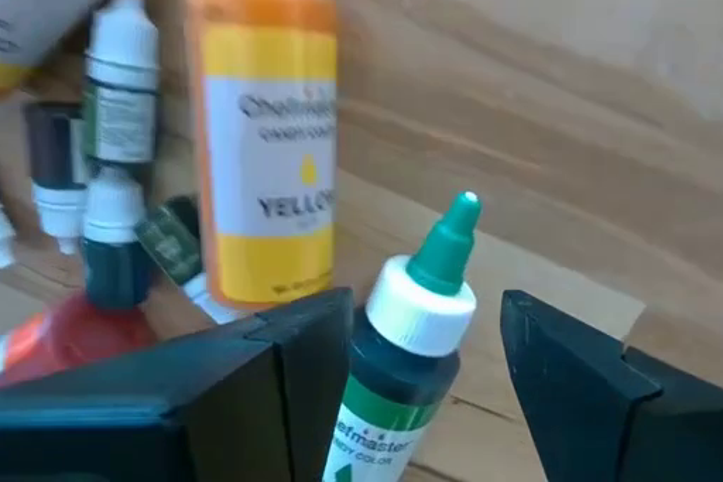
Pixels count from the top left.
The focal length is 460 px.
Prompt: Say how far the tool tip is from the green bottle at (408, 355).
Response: 0.017 m

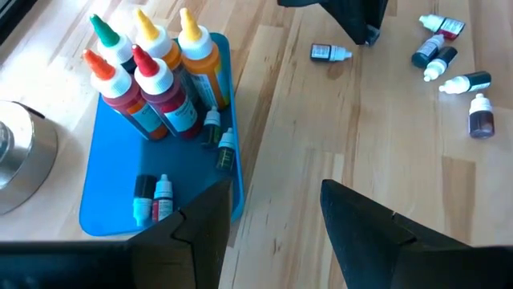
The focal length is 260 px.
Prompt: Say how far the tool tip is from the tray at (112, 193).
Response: 0.186 m

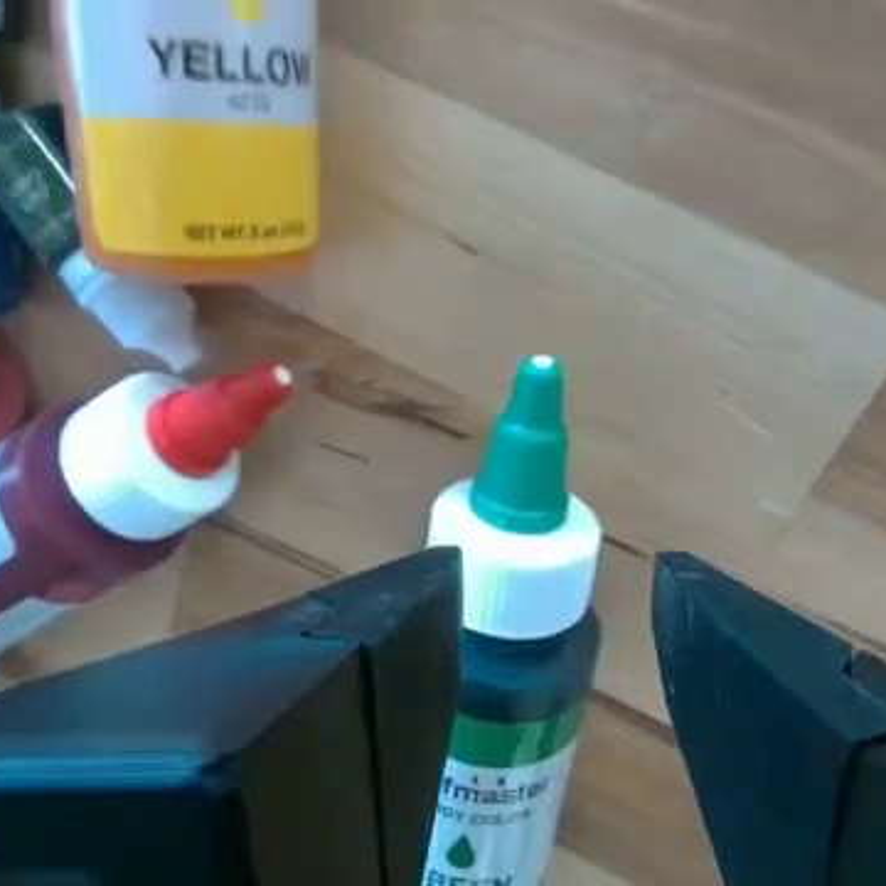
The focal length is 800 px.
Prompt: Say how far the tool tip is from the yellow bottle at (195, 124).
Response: 0.078 m

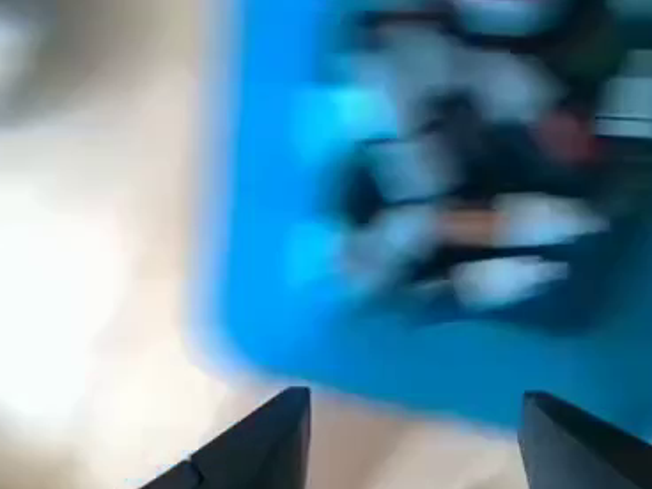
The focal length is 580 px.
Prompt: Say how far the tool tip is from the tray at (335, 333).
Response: 0.079 m

